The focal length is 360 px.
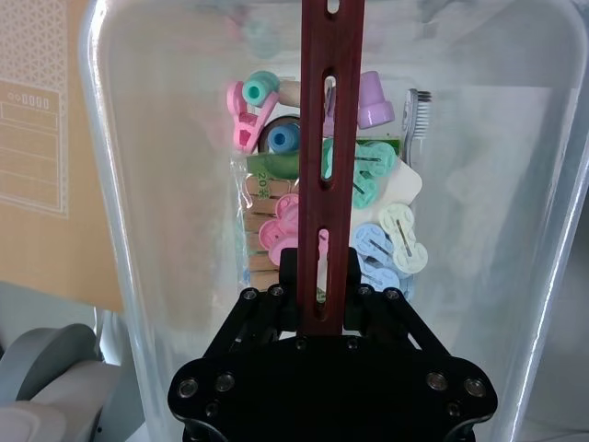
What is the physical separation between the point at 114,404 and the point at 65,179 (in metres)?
0.313

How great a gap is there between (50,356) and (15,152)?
0.308 meters

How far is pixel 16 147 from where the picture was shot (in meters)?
0.484

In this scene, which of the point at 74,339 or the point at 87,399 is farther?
the point at 74,339

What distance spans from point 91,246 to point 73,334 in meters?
0.189

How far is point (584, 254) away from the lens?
1031 millimetres

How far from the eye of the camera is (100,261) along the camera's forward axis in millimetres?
520

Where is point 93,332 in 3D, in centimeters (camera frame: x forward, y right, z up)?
(64.4, -35.8, -20.0)

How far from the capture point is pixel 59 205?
502mm

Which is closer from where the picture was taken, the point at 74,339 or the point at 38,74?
the point at 38,74

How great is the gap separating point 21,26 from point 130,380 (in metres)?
0.476

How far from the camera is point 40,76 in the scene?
1.475 ft

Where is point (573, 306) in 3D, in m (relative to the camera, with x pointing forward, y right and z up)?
(1.024, 0.806, -0.242)

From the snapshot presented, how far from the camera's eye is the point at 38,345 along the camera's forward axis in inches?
21.42

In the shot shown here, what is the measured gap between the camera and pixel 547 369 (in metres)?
1.004

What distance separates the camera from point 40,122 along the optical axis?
1.538 feet
